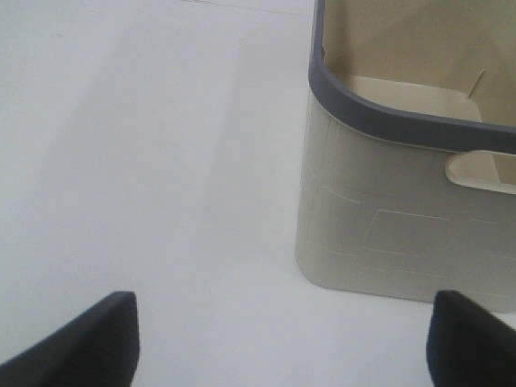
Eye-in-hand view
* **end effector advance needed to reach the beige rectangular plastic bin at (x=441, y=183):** 6 inches.
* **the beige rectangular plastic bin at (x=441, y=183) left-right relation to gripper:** Right.
